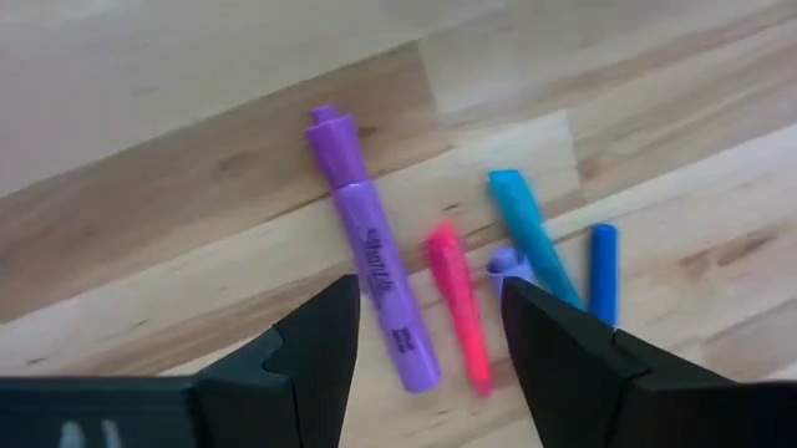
how long the purple marker at (372, 253) in real life Around 12.3 cm.
open gripper how much for the purple marker at (372, 253)? Around 1.7 cm.
Depth to the purple marker at (372, 253), please. Around 15.5 cm.
